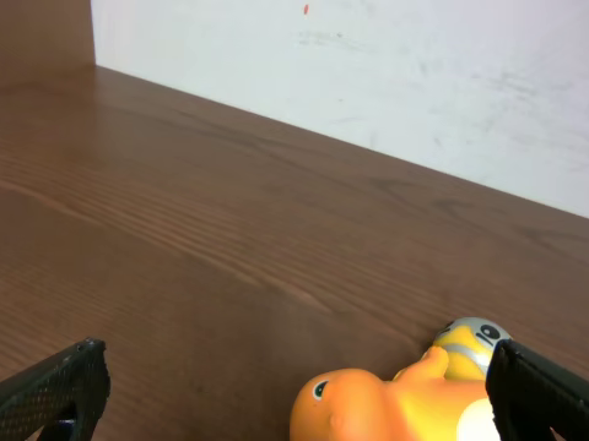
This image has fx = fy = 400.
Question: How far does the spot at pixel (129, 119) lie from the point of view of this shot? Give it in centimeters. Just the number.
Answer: 55.9

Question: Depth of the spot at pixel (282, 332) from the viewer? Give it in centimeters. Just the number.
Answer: 31.0

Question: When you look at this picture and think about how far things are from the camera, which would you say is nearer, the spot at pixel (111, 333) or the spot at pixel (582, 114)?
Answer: spot at pixel (111, 333)

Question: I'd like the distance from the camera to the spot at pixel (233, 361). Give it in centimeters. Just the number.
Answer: 28.1

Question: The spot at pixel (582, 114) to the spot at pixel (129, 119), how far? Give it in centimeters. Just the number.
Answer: 60.5

